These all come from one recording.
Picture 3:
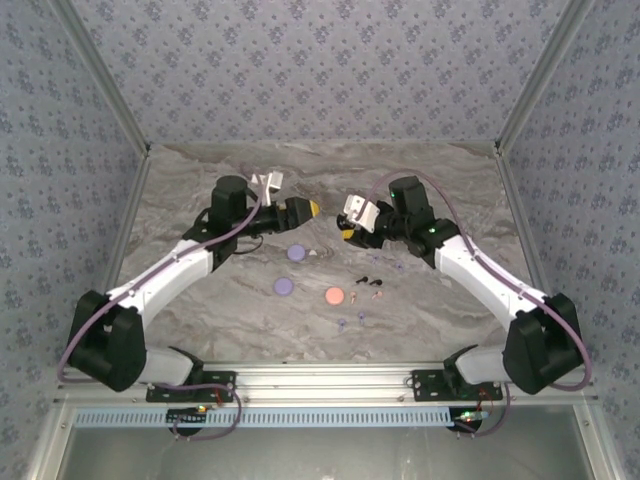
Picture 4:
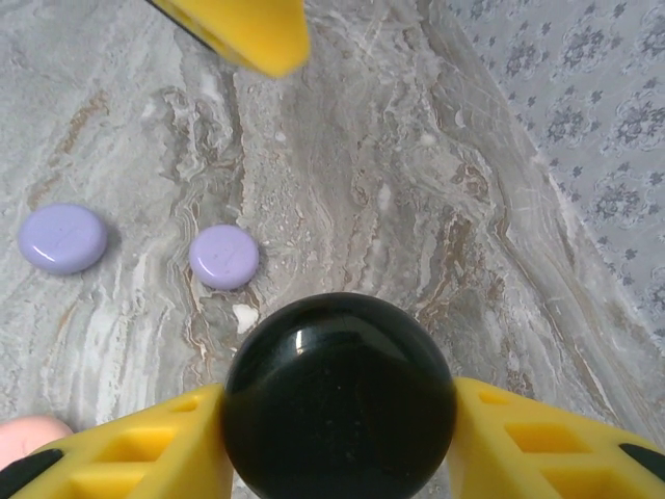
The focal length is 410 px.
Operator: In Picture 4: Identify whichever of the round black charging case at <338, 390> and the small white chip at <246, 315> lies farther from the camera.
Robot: That would be the small white chip.
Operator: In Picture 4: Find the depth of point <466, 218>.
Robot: The camera is 16.4 inches from point <466, 218>.
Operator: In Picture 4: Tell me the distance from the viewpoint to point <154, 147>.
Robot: 13.1 inches.
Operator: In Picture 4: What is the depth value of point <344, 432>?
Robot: Roughly 3.0 inches.
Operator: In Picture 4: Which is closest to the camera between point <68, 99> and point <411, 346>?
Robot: point <411, 346>
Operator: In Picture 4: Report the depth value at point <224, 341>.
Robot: Around 11.1 inches.
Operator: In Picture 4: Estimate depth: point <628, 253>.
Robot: Roughly 18.1 inches.
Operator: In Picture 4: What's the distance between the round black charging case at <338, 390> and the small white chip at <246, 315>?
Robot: About 9.0 inches, straight-line.
